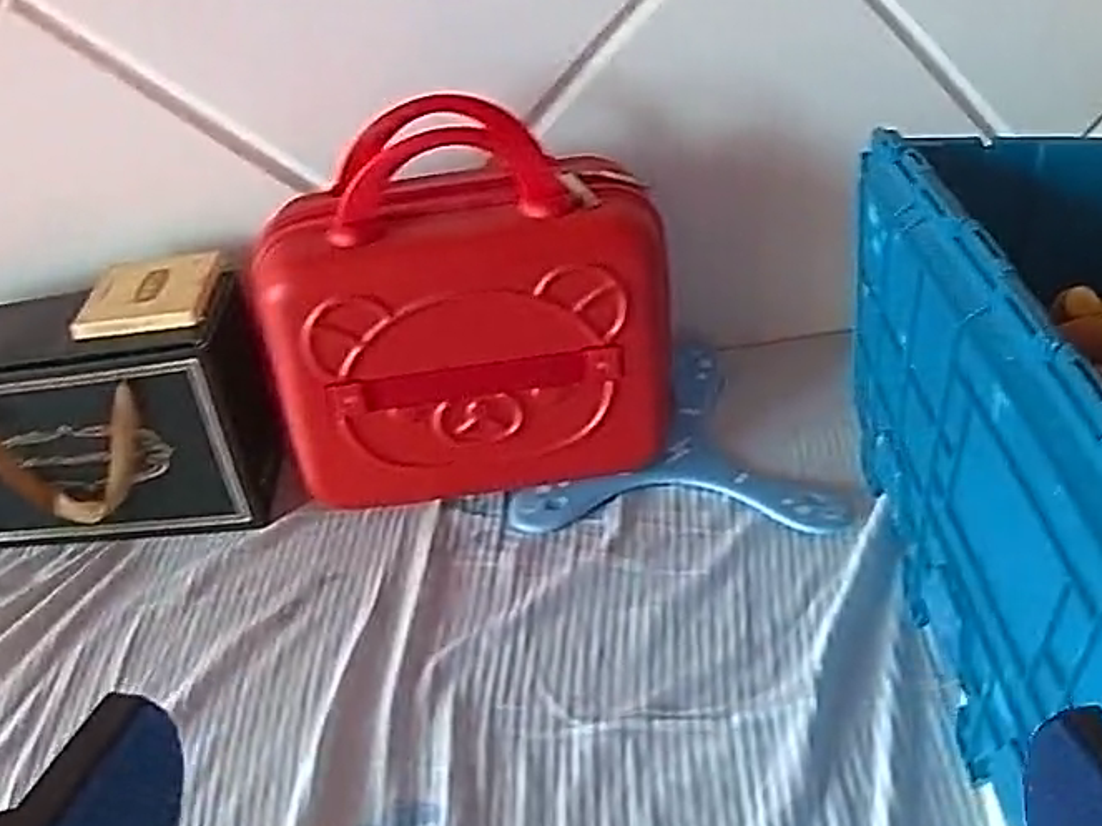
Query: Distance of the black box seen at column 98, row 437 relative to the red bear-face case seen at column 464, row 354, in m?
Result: 0.288 m.
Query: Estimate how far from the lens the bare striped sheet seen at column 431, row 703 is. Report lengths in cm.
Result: 64.3 cm.
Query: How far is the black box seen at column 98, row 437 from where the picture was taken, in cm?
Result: 70.5 cm.
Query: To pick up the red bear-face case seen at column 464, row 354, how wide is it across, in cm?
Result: 28.4 cm.
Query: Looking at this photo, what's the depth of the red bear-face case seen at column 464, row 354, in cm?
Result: 70.2 cm.
